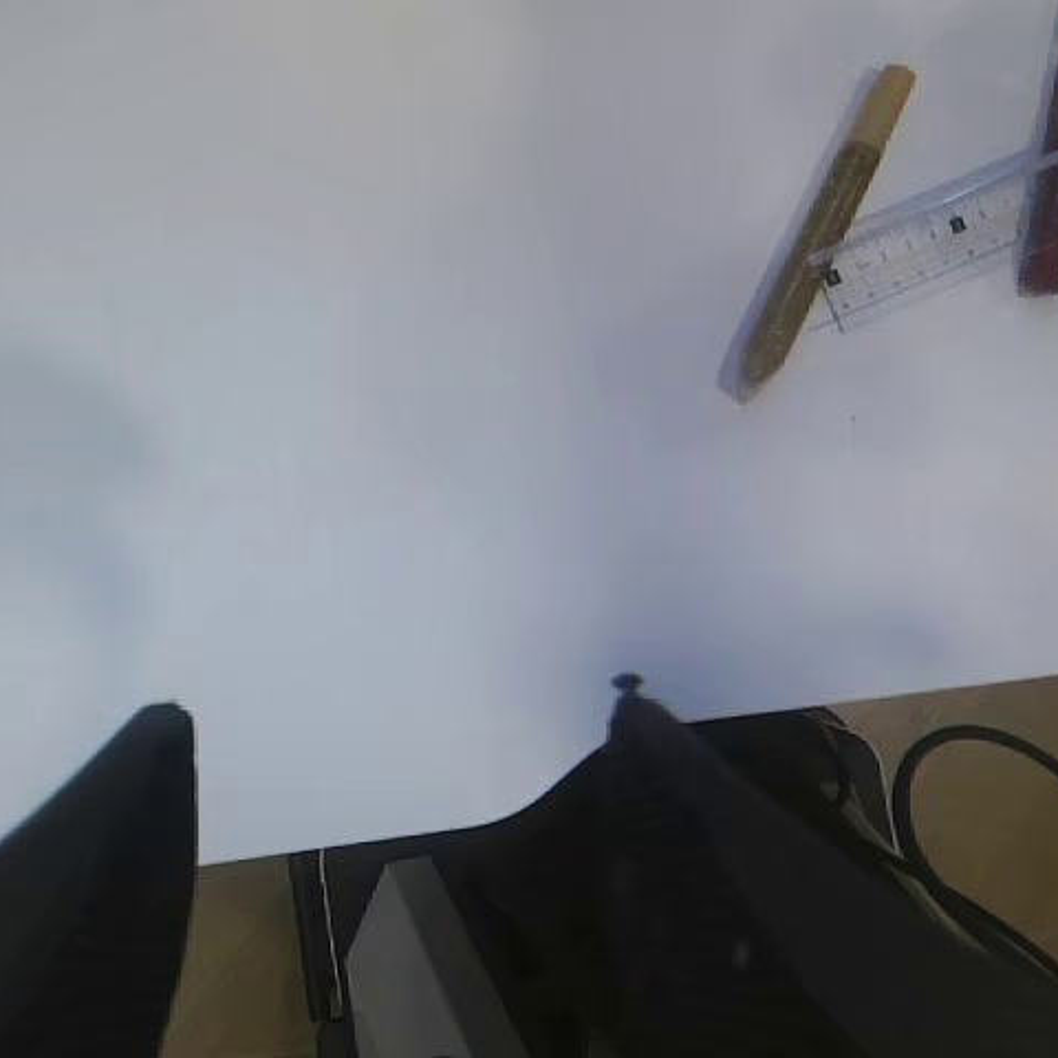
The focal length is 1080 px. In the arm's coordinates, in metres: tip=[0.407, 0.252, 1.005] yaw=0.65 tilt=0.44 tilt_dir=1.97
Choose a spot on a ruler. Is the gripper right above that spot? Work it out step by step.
Ruler: at (955, 232)
Spot straight below the gripper: (304, 630)
Gap right in the image ≈ 0.231 m
Gap up in the image ≈ 0.141 m
Image right, in the arm's axes = (cos(yaw), sin(yaw)) = (cos(0.65), sin(0.65)) = (0.796, 0.605)
Image up, in the arm's axes = (-sin(yaw), cos(yaw)) = (-0.605, 0.796)
Move = gap right · image right + gap up · image up = 0.231 · (0.796, 0.605) + 0.141 · (-0.605, 0.796) = (0.099, 0.252) m
Goal = tip + move = (0.407, 0.252) + (0.099, 0.252) = (0.506, 0.504) m
Distance to move = √(0.099² + 0.252²) = 0.271 m
Lined up (within 0.02 m)? 0.271 ≥ 0.02, so no
